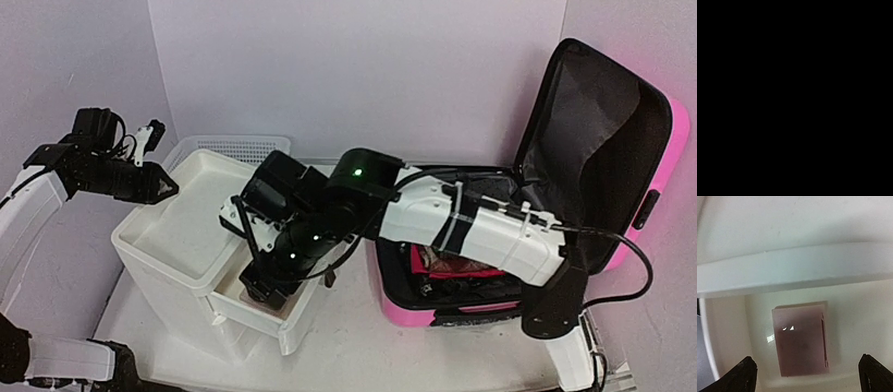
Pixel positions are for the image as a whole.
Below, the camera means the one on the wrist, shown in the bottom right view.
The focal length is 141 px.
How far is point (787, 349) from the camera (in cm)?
12.8
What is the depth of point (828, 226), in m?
0.07
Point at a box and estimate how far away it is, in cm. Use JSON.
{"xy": [800, 339], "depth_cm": 12.9}
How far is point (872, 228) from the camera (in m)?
0.07
